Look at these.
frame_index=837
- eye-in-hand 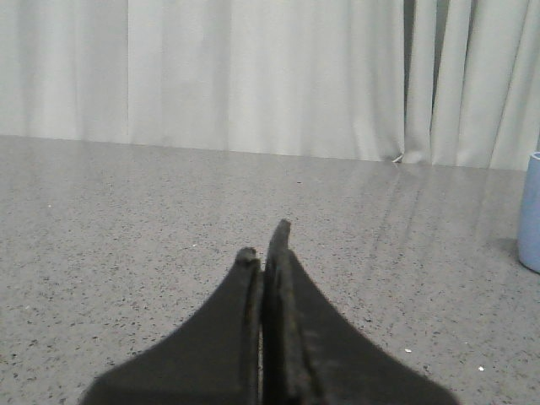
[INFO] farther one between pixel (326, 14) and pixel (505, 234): Pixel (326, 14)
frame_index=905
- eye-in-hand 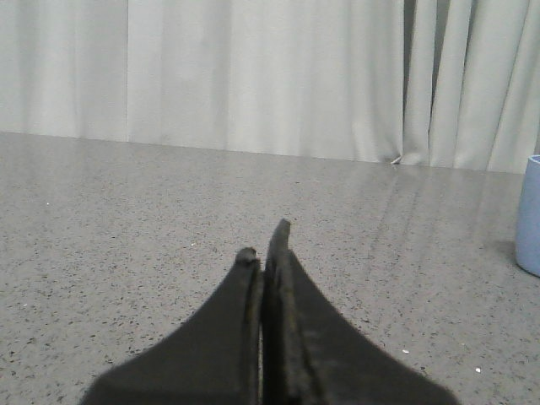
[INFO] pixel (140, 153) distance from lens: 0.709 metres
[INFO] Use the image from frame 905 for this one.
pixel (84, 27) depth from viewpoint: 0.710 metres
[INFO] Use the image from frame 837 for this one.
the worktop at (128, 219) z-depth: 0.438 metres
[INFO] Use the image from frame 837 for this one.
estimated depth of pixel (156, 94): 0.749 metres
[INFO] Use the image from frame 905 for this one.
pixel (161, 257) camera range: 0.361 metres
